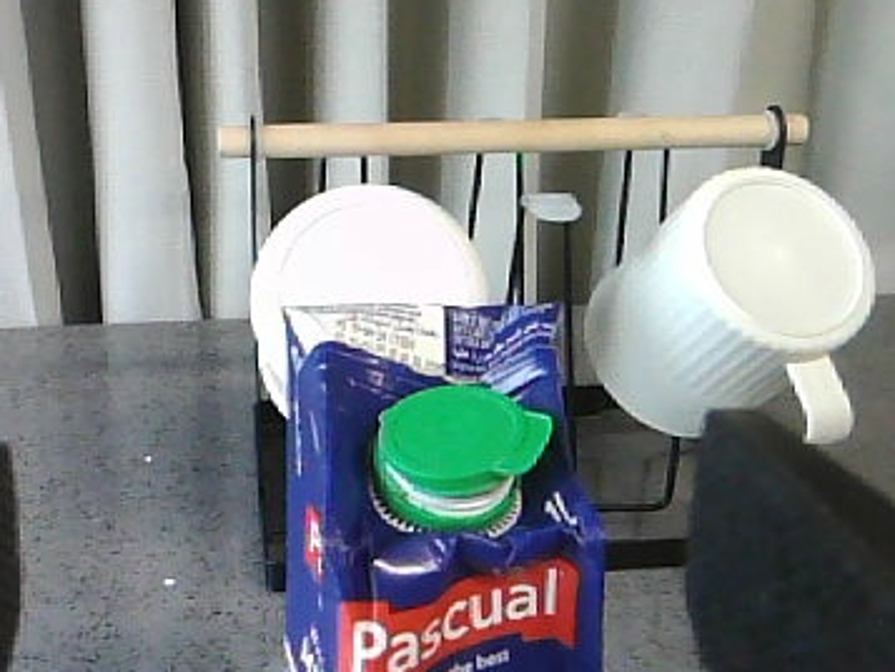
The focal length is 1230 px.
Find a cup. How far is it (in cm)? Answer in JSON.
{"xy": [750, 282], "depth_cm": 44.0}
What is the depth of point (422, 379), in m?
0.265
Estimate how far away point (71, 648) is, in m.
0.464
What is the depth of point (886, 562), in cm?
8.3
